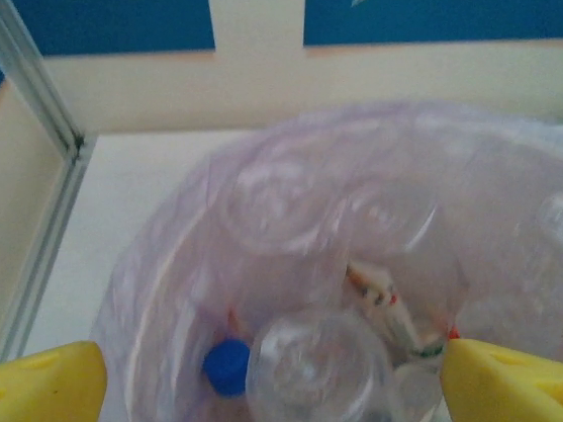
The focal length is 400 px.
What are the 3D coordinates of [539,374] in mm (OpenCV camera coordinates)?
(47, 30, 73)

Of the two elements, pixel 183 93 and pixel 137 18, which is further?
pixel 183 93

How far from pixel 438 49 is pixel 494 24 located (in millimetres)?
74

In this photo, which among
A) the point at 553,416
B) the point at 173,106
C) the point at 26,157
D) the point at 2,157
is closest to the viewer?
the point at 553,416

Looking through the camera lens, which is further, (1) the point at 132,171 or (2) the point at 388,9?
(1) the point at 132,171

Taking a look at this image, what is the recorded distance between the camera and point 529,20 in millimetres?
543

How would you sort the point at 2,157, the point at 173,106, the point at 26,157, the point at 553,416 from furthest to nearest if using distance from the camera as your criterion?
the point at 173,106 > the point at 26,157 > the point at 2,157 > the point at 553,416

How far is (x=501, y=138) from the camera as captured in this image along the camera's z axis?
0.829ft

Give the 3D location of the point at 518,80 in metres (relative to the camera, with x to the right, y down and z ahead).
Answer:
(0.363, -0.201, 0.621)

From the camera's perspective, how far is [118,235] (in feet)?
1.75

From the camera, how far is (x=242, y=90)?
61.7cm

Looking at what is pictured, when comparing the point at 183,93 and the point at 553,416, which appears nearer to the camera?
the point at 553,416

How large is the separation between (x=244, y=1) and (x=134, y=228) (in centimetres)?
33.1

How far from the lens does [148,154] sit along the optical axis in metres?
0.62

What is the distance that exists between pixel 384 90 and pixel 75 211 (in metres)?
0.50

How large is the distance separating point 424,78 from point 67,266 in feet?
1.89

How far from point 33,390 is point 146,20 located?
1.800ft

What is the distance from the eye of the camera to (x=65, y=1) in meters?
0.49

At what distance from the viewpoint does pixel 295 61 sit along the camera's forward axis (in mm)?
579

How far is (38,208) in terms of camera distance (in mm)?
571

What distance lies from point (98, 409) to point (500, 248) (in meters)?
0.25

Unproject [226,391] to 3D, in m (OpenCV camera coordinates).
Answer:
(-0.031, 0.102, 0.223)

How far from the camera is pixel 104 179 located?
59.0 cm
